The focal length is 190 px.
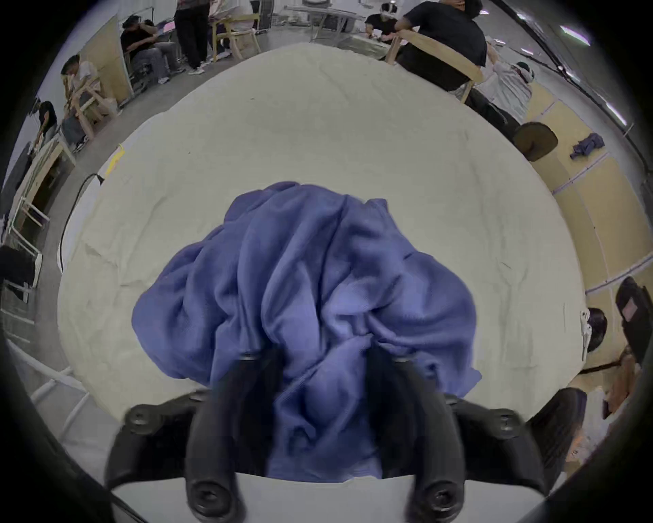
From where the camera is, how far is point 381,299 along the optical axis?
13.4 centimetres

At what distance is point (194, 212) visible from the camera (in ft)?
0.49

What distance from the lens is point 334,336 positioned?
0.12 m

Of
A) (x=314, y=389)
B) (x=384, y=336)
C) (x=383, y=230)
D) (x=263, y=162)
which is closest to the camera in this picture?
(x=314, y=389)

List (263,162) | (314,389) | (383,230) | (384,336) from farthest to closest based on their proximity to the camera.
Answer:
1. (263,162)
2. (383,230)
3. (384,336)
4. (314,389)

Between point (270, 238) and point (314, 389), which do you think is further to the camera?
point (270, 238)

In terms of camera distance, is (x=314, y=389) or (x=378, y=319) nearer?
(x=314, y=389)

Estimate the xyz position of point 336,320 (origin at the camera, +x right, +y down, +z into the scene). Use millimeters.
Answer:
(6, 39, 125)

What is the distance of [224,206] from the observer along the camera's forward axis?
6.24 inches

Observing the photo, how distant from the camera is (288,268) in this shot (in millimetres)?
125

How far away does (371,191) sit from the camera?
199 mm

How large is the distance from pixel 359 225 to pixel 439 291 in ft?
0.28

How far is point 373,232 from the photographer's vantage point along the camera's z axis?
5.84 inches

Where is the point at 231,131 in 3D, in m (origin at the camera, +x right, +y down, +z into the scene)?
(-0.120, -0.165, 0.190)

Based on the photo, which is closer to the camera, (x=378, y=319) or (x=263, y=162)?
(x=378, y=319)

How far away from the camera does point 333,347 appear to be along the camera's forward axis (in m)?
0.12

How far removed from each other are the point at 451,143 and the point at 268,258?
428mm

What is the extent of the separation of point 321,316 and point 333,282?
0.03 metres

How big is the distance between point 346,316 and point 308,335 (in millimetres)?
29

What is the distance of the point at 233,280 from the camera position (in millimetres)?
128

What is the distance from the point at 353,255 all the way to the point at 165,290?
6.11 inches

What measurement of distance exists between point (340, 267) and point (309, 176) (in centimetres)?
10.8

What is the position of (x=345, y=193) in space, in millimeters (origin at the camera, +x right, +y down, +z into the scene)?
(19, -71, 190)
